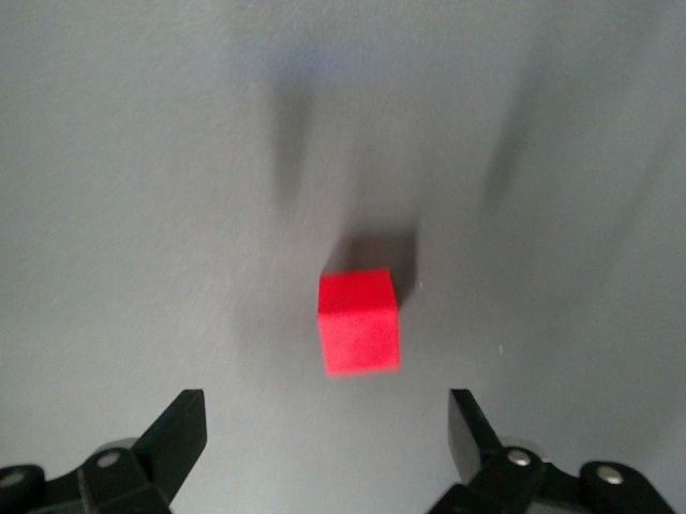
- Looking at the picture, what's the actual width of the red cube, in centimetres? Round it.
- approximately 3 centimetres
- Give me the longest visible dimension of the red cube. (in centimetres) Round it.
- approximately 5 centimetres
- What's the range from the camera to the red cube, in centimetres? Round it.
- approximately 17 centimetres
